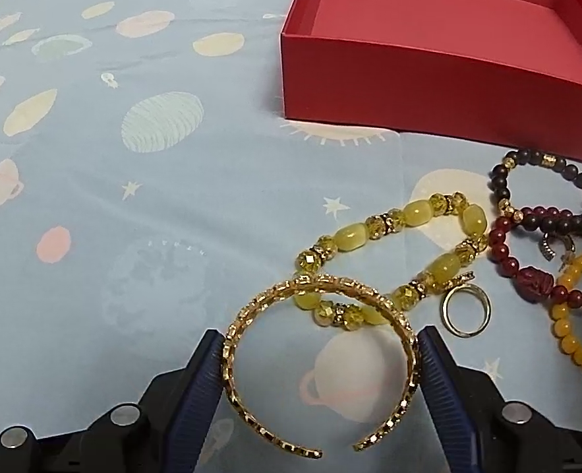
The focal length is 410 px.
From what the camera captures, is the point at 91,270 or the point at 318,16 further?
the point at 318,16

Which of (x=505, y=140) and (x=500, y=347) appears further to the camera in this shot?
(x=505, y=140)

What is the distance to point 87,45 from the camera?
0.851ft

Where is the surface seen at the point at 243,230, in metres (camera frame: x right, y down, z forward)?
(-0.019, -0.002, 0.163)

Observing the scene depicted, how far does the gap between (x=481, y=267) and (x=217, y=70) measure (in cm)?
18.1

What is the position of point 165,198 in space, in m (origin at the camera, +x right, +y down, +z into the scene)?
(-0.056, -0.016, 0.173)

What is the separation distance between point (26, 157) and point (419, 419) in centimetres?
23.2

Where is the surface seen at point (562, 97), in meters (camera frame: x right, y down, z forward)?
(0.127, -0.066, 0.152)

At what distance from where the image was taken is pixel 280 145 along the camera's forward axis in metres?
0.189

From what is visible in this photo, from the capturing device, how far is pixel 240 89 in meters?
0.215

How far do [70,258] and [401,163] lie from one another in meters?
0.155

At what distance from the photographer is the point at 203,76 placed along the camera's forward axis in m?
0.224

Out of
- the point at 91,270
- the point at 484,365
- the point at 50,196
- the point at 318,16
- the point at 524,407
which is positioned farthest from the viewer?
the point at 318,16

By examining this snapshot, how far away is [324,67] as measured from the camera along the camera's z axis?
16.9cm

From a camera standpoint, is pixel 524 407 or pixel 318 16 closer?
pixel 524 407

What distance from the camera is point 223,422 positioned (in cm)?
12.2

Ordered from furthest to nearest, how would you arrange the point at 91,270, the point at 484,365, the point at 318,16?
the point at 318,16
the point at 91,270
the point at 484,365

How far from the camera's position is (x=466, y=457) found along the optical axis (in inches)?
2.64

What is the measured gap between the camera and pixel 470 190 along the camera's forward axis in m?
0.172

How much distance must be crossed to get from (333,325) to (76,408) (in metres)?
0.100

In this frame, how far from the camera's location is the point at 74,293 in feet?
0.487

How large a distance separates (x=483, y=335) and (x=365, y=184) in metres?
0.081

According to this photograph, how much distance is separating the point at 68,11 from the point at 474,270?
405 millimetres
